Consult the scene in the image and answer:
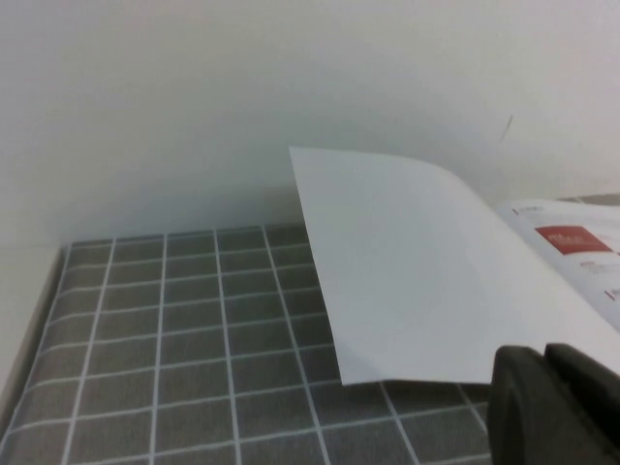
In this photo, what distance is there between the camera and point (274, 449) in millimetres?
340

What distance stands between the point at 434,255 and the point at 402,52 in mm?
200

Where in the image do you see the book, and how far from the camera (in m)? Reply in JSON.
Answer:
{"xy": [577, 243], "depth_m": 0.505}

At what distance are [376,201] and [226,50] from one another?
17.4 cm

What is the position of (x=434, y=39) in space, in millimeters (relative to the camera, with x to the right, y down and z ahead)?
(111, -175, 511)

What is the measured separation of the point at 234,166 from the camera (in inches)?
21.49

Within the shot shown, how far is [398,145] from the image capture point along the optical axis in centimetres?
56.6

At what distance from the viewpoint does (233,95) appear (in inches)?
19.87

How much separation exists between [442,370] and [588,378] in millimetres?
231

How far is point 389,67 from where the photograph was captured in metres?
0.52

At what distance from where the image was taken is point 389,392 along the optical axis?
378mm

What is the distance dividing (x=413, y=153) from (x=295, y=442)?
0.33 m

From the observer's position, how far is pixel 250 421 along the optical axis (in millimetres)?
359

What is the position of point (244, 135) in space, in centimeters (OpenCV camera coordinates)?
(-5.6, -9.5, 52.9)

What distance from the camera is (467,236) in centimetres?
44.9

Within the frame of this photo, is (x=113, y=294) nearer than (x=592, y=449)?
No

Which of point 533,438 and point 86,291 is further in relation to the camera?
point 86,291

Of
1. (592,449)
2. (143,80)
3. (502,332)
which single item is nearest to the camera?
(592,449)

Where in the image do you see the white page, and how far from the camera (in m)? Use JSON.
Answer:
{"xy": [416, 270], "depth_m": 0.396}
